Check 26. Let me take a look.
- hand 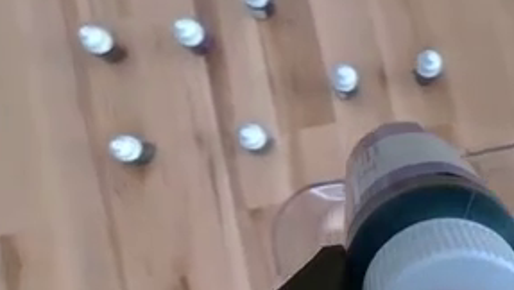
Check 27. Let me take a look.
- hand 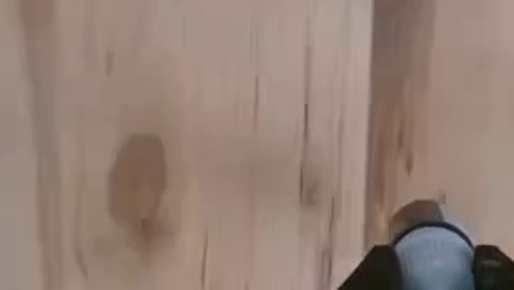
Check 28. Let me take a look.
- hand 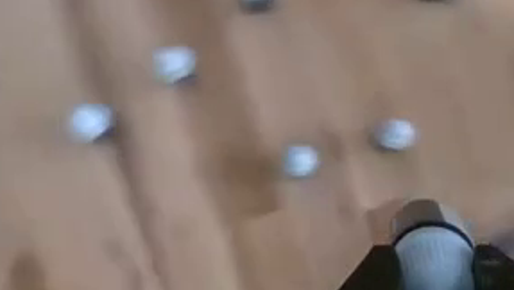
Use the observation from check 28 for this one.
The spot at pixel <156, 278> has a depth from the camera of 372 mm.
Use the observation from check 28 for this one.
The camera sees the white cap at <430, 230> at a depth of 104 mm.
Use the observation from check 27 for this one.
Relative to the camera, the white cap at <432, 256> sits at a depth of 105 mm.
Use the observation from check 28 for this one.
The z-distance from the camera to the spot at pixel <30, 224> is 370 mm.
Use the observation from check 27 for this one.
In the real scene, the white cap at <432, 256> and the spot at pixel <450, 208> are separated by 56 mm, point to point.
